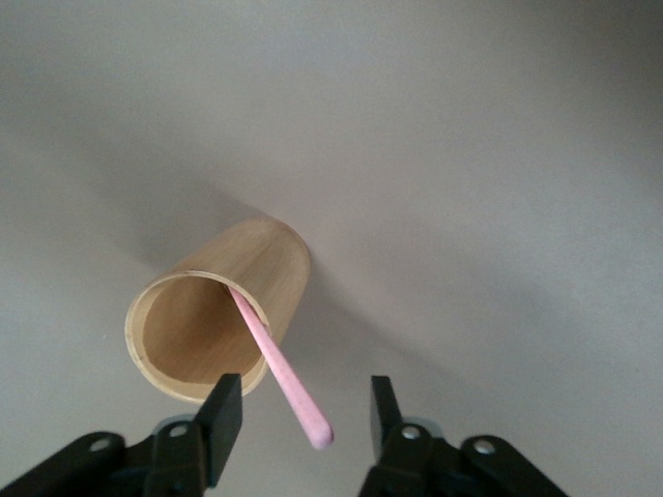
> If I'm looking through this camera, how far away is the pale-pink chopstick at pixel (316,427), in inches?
5 in.
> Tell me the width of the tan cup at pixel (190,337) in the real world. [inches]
3 in.
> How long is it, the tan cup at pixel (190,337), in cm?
14 cm.
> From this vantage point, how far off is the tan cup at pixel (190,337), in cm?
26 cm.
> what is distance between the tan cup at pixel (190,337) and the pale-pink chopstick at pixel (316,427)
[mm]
161 mm.
